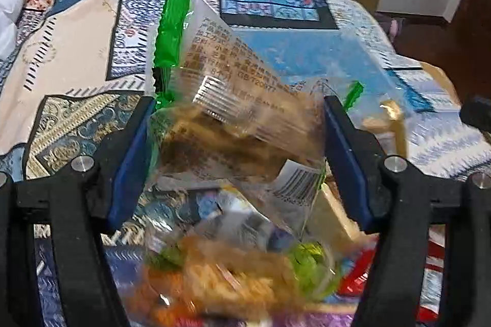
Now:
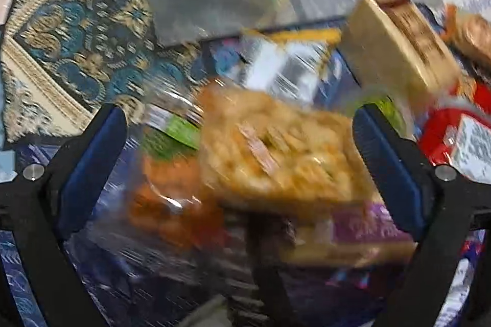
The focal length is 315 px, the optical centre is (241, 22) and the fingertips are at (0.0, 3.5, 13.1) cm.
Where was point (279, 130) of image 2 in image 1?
[239, 264]
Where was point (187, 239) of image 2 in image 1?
[172, 321]
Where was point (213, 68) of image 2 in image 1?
[197, 211]
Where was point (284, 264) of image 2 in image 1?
out of view
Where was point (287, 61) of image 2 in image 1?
[251, 215]
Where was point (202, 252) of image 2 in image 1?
out of view
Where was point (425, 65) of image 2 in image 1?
[350, 222]
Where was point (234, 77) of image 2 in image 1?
[211, 220]
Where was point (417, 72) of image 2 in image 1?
[343, 227]
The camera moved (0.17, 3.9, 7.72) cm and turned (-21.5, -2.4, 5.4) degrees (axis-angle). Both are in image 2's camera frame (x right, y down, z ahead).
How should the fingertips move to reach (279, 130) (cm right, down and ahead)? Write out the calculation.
Same point in image 1: (239, 264)
Lens distortion: too large to triangulate
Depth ~ 11.5 cm
Right of the camera ~ 1.5 cm
Down from the camera ~ 4.2 cm
Offset = (right, down, depth) - fingertips = (1.5, 4.2, 11.5) - (0.0, 3.5, 13.1) = (1.5, 0.7, -1.6) cm
Is that point where the fingertips would close? yes
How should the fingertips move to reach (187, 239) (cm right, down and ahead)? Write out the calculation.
Same point in image 1: (172, 321)
Lens distortion: too large to triangulate
Depth ~ 11.4 cm
Right of the camera ~ -2.4 cm
Down from the camera ~ 9.7 cm
Offset = (right, down, depth) - fingertips = (-2.4, 9.7, 11.4) - (0.0, 3.5, 13.1) = (-2.4, 6.2, -1.7) cm
Is that point where the fingertips would close? no
